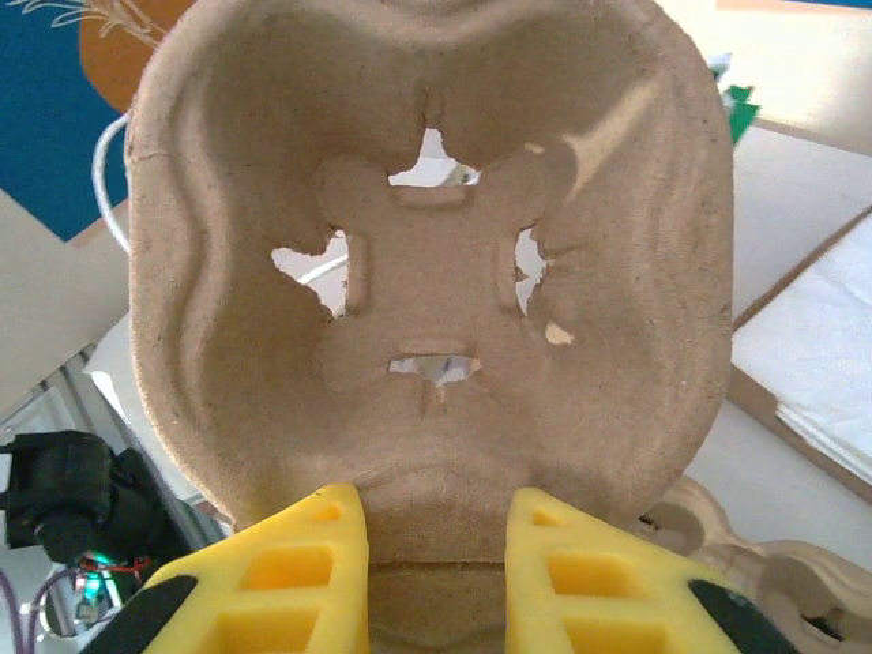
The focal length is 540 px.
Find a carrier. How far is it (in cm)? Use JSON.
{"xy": [424, 273], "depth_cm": 13.0}
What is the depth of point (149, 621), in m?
0.055
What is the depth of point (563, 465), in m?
0.099
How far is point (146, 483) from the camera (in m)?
0.537
